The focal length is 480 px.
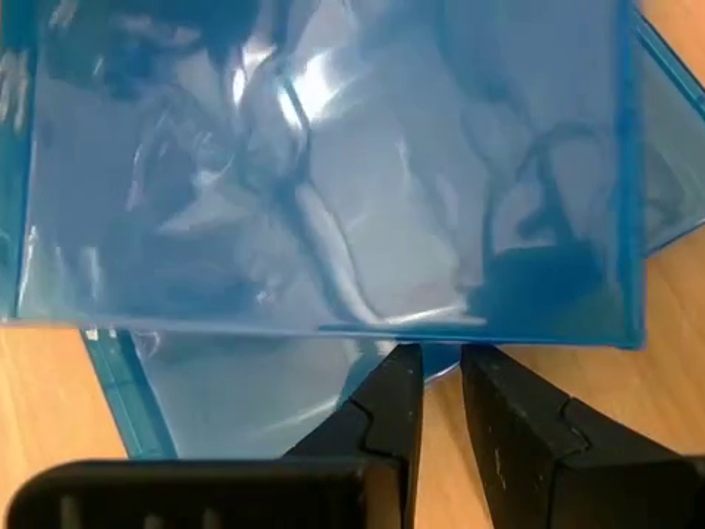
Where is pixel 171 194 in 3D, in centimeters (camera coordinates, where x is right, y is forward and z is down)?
(-5.3, 14.5, -2.1)

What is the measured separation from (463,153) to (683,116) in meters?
0.05

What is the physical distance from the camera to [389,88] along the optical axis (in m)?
0.12

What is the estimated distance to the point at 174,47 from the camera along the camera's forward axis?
149mm

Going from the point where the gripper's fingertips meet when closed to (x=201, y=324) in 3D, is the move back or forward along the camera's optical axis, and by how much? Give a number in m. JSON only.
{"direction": "forward", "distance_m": 0.031}

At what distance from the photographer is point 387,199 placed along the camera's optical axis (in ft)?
0.40

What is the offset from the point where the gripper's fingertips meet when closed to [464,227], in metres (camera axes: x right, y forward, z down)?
(0.008, 0.007, -0.029)

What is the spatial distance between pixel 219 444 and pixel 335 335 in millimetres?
52

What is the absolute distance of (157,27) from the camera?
5.94 inches

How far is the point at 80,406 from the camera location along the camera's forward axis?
6.54 inches

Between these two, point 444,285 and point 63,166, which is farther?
point 63,166

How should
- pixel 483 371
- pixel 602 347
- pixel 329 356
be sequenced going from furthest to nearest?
pixel 329 356, pixel 602 347, pixel 483 371

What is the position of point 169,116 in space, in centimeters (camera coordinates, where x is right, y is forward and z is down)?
(-5.4, 14.8, -4.4)

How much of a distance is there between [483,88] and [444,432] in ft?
0.28

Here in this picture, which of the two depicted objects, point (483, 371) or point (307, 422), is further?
point (307, 422)

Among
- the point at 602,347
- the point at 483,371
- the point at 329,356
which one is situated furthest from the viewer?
the point at 329,356

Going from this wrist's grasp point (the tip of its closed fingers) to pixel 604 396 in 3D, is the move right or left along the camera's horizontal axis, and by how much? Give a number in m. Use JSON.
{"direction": "right", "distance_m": 0.040}

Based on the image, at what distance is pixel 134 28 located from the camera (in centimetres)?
15.4

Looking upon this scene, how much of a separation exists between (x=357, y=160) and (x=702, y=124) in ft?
0.27

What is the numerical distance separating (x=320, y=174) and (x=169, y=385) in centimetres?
8.1

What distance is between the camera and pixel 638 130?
105 mm

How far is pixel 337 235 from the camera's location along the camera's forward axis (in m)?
0.13

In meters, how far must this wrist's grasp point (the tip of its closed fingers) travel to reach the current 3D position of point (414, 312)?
0.01

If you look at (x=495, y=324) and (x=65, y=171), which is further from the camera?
(x=65, y=171)

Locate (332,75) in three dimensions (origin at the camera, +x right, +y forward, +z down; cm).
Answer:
(-0.5, 13.0, -5.1)

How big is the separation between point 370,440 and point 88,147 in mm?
138

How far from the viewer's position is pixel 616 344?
104 millimetres
